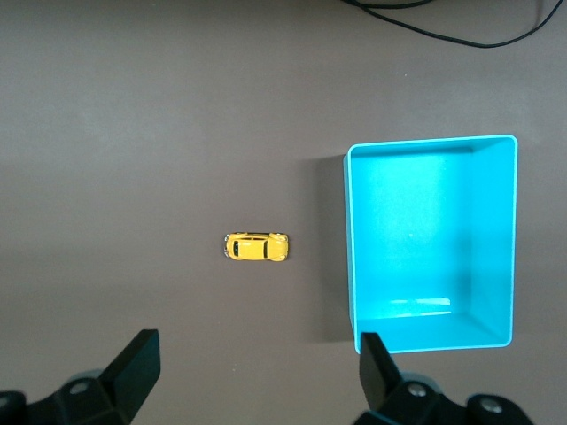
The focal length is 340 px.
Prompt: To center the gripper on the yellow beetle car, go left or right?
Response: left

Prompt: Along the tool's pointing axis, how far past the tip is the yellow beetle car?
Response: approximately 15.9 inches

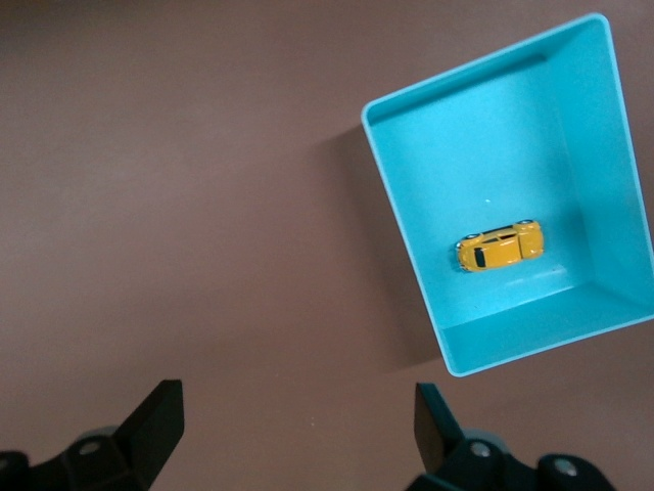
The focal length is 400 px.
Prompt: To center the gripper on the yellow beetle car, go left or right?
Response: right

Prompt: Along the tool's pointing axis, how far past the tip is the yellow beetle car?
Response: approximately 12.5 inches

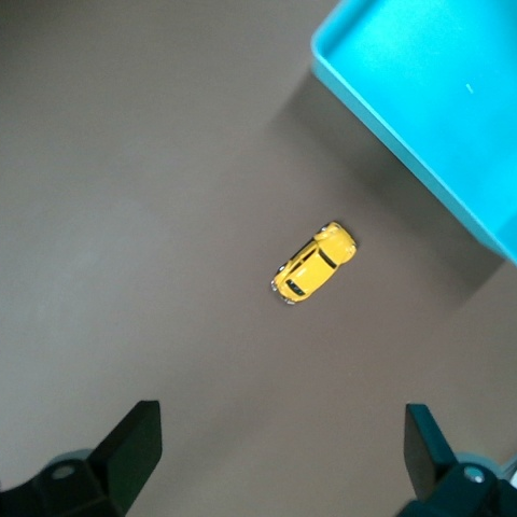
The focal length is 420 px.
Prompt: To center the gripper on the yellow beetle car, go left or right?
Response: right

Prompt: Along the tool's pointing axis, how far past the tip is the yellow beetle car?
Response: approximately 12.4 inches

